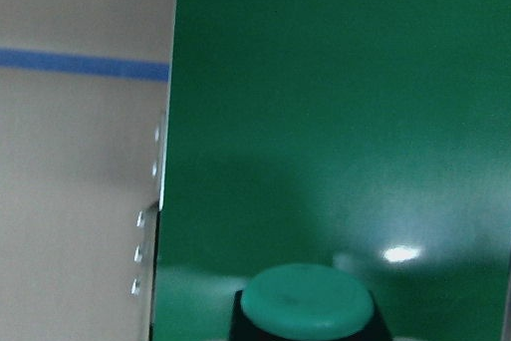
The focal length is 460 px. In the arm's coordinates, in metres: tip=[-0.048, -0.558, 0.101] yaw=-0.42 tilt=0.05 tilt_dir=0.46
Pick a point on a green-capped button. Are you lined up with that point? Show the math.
Green-capped button: at (308, 299)
Where the gripper would land: (307, 314)
Offset right in the picture: about -0.001 m
Offset up in the picture: about 0.013 m
Picture right, in the arm's axes = (cos(yaw), sin(yaw)) = (cos(-0.42), sin(-0.42)) = (0.913, -0.408)
Picture up, in the arm's axes = (-sin(yaw), cos(yaw)) = (0.408, 0.913)
Move = offset right * picture right + offset up * picture up = -0.001 * (0.913, -0.408) + 0.013 * (0.408, 0.913) = (0.004, 0.012) m
New position = tip + move = (-0.048, -0.558) + (0.004, 0.012) = (-0.044, -0.546) m
Length of the move = sqrt(0.004^2 + 0.012^2) = 0.013 m
Lined up (within 0.02 m)? 0.013 < 0.02, so yes
